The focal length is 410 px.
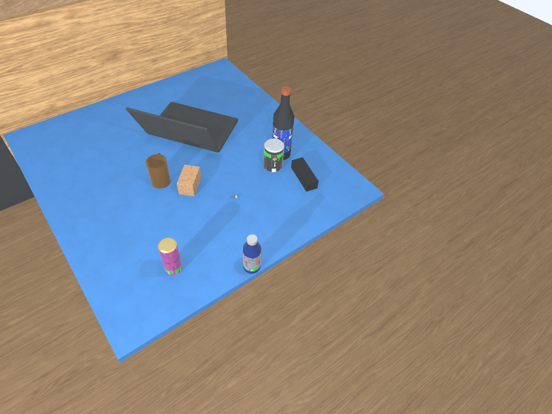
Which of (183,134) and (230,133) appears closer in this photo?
(183,134)

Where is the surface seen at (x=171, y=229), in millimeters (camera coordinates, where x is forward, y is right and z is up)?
(1375, -349, -74)

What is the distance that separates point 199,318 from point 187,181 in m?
0.969

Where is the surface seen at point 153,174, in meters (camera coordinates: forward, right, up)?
(1.431, -0.426, 0.111)

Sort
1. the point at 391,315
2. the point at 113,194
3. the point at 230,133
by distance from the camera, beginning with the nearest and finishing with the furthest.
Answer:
the point at 113,194
the point at 230,133
the point at 391,315

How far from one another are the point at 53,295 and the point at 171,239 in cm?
136.6

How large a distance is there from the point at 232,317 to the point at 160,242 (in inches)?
42.44

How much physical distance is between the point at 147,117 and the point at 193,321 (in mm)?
1110

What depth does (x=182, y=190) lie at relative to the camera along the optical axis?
4.768ft

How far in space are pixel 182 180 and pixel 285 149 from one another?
1.335 ft

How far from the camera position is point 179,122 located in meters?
1.437

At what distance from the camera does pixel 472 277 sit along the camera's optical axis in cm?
236.7

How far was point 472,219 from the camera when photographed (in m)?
2.641

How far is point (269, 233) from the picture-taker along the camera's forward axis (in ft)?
4.542

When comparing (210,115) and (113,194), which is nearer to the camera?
(113,194)

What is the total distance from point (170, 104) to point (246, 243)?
0.872 metres

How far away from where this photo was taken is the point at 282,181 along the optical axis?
5.042ft

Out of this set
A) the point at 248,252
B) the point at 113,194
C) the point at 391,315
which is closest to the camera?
the point at 248,252

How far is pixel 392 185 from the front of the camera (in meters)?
2.793

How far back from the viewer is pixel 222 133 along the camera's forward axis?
5.474 feet

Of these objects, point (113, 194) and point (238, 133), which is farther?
point (238, 133)

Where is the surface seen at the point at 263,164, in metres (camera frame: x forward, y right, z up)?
(1.571, -0.048, 0.162)

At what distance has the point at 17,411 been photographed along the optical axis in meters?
1.819
